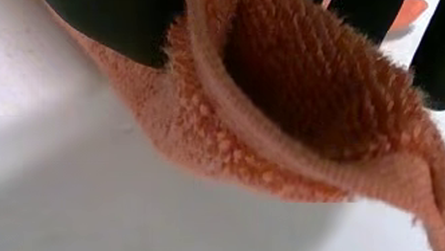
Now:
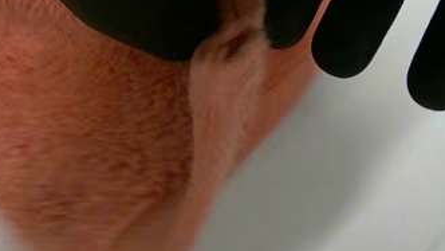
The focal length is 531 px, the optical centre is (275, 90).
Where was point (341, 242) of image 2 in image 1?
out of view
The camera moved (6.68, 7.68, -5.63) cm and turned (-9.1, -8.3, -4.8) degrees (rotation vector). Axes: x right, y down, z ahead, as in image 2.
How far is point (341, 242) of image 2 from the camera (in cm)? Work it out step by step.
In image 1: out of view, so can't triangulate
Estimated depth ≈ 23.4 cm
